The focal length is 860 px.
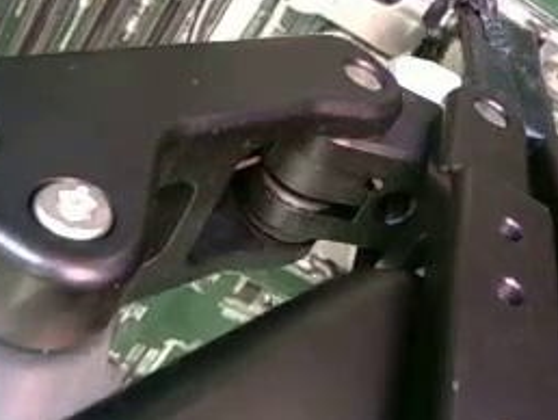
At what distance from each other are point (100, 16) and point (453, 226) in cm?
10.6

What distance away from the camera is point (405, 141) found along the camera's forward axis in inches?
4.55

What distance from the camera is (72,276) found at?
0.238 feet

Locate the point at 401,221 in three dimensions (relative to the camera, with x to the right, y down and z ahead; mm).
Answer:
(17, 2, 117)

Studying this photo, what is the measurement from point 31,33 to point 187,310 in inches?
3.22

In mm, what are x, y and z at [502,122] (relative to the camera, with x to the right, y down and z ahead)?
(31, -12, 117)

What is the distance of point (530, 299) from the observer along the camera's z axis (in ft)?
0.276

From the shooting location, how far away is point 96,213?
7.8 cm

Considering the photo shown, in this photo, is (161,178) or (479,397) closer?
(479,397)

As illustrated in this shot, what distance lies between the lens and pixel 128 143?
86 mm

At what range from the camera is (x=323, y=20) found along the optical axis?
165mm

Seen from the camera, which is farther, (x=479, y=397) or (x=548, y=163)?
(x=548, y=163)

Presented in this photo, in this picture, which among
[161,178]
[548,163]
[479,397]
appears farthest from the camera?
[548,163]

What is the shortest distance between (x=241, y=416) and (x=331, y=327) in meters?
0.015

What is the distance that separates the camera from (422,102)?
0.404 feet

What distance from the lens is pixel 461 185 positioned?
0.322 feet

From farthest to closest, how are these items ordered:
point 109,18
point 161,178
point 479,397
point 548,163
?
point 109,18 → point 548,163 → point 161,178 → point 479,397

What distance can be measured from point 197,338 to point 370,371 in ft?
0.513

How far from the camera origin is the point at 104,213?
7.8 centimetres

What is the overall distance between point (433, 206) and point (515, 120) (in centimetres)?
2.7

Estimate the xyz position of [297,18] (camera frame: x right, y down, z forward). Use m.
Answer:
(0.004, -0.037, 0.166)

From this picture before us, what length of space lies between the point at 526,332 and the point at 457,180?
0.97 inches
